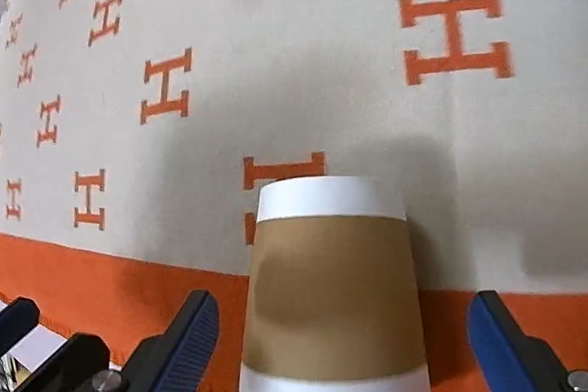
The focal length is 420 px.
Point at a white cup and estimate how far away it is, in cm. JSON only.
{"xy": [320, 385], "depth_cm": 11.2}
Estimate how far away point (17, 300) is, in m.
0.159
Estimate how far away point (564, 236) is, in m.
0.141
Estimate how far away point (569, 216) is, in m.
0.141
